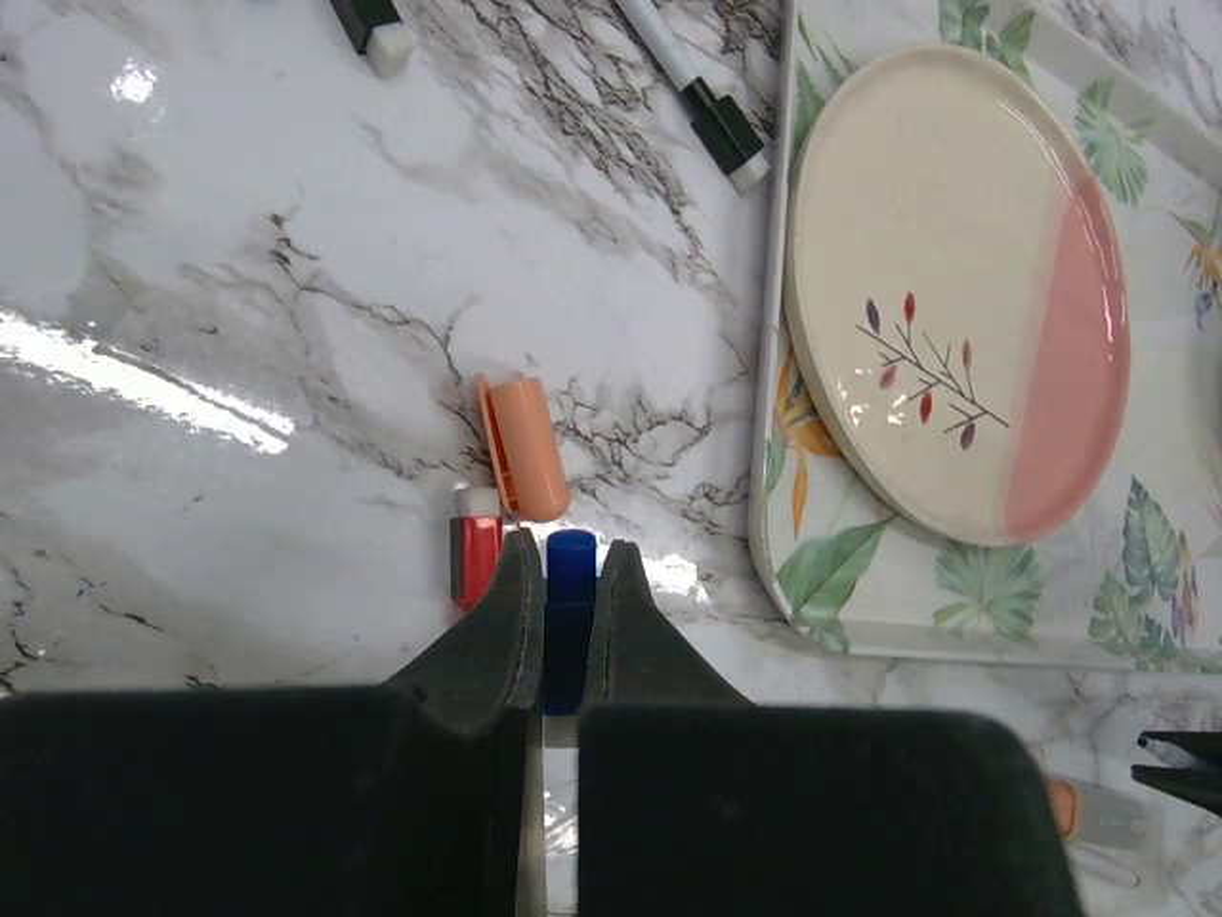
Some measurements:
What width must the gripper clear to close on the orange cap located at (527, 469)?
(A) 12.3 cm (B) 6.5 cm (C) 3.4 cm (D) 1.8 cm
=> D
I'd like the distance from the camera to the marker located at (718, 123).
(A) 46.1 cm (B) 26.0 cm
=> B
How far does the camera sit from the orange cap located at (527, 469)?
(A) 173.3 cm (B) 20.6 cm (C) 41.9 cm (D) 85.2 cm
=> B
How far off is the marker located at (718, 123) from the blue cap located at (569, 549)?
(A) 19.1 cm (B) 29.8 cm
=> A
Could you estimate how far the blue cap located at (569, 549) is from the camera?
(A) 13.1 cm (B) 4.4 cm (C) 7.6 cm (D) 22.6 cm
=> A
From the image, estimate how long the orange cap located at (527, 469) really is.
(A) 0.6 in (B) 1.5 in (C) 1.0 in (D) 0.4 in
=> B
